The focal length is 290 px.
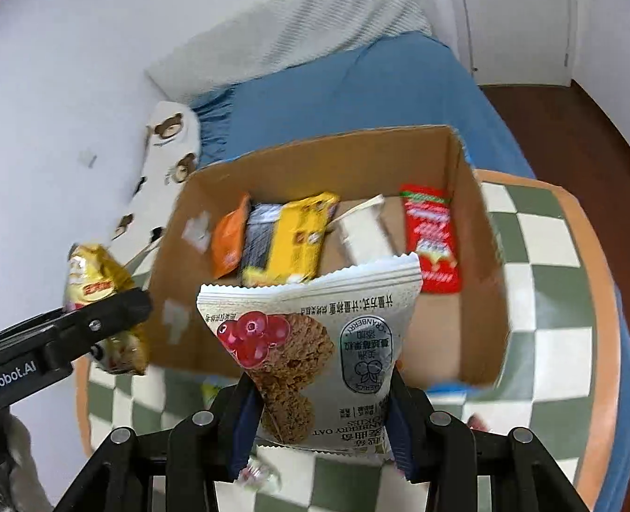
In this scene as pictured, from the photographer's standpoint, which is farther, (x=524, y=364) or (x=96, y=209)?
(x=96, y=209)

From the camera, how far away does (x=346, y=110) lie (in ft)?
3.19

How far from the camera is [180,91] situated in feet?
4.59

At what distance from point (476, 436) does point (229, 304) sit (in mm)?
94

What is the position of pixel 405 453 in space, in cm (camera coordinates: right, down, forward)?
(2.6, 5.6, 6.6)

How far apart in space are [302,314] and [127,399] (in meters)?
0.47

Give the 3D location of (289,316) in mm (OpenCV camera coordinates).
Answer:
(-8, 19, 90)

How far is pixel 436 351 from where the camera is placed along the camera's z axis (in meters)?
0.27

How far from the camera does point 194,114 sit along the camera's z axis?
51.30 inches

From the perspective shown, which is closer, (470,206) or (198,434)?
(198,434)

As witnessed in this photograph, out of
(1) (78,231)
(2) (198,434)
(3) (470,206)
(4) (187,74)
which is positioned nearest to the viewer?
(2) (198,434)

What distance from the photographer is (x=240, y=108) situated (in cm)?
125.2

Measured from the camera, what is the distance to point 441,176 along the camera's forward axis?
0.32 metres

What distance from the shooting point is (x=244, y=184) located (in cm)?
36.8

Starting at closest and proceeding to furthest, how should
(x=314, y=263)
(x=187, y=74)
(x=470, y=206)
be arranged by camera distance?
1. (x=470, y=206)
2. (x=314, y=263)
3. (x=187, y=74)

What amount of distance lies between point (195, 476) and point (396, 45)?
5.035ft

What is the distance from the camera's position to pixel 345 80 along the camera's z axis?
3.469 feet

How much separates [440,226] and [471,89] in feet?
2.89

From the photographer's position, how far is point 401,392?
0.09m

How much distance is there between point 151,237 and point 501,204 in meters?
1.09

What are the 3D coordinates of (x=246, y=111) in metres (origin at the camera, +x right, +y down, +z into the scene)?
(-0.319, -0.691, 1.220)

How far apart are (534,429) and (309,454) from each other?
0.25 metres

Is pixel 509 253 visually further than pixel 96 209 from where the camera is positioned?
No
